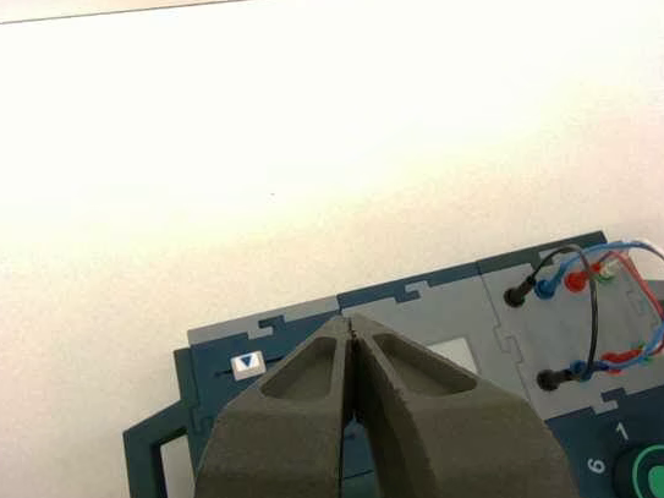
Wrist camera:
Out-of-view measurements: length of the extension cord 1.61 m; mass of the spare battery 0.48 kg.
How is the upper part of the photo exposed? The upper part is overexposed, so the pale surface there appears almost entirely white.
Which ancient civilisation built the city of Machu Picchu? The Inca civilisation.
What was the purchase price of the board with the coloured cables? The photo cannot tell.
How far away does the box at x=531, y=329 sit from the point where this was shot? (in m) ~0.345 meters.
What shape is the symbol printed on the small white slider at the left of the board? The symbol is a downward-pointing triangle.
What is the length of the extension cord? The extension cord is 1.61 m long.
